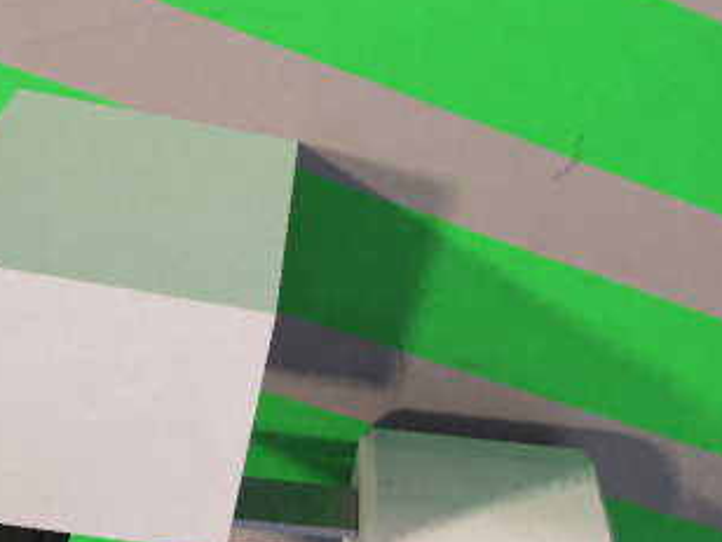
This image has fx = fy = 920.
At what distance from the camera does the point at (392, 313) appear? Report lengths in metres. Approx. 0.110 m
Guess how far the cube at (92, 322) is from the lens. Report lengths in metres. Approx. 0.074 m
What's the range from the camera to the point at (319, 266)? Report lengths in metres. Approx. 0.106 m
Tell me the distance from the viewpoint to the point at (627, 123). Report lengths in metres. Approx. 0.096 m
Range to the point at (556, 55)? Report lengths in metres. Approx. 0.091 m
